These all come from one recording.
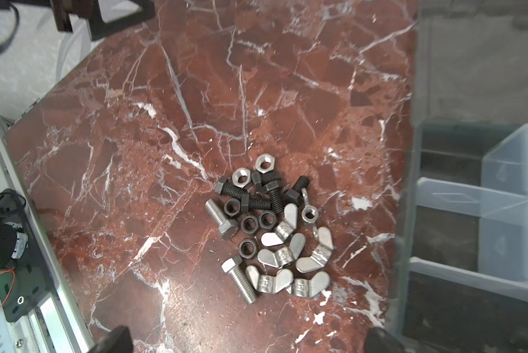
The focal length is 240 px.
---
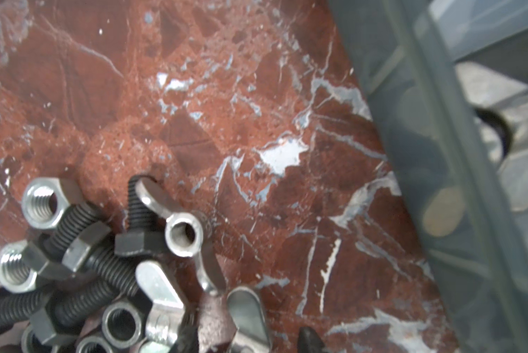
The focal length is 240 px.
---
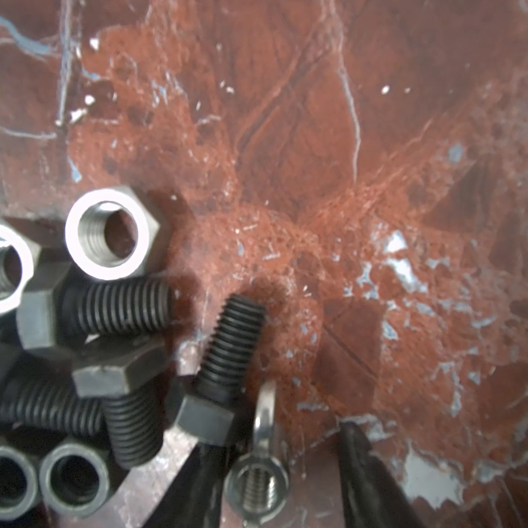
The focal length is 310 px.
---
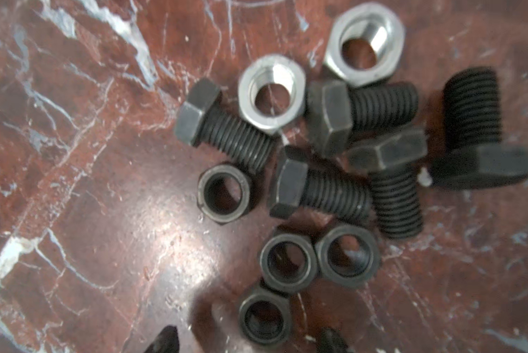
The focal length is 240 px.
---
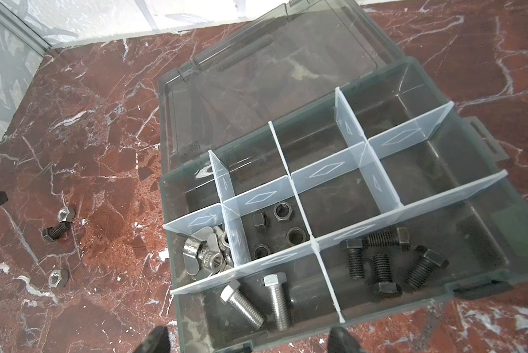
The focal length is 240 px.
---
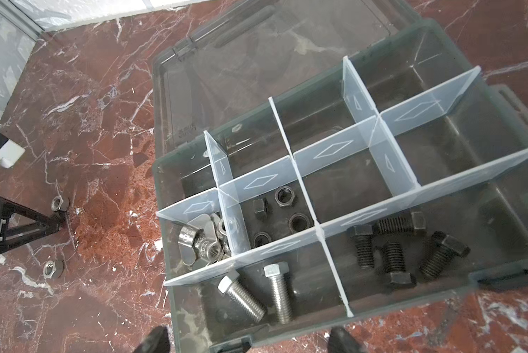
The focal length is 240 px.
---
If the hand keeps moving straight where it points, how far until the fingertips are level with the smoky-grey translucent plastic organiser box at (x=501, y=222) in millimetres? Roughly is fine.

97

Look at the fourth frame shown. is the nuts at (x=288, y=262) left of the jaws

no

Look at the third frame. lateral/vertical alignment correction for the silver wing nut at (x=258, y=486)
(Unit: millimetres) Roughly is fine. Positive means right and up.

-5, -2

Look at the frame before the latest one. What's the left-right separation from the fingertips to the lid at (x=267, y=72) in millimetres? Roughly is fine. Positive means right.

+37

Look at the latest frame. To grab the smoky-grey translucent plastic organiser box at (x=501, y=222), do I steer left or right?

right

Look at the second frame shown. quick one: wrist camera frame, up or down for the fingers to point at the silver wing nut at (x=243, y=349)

down

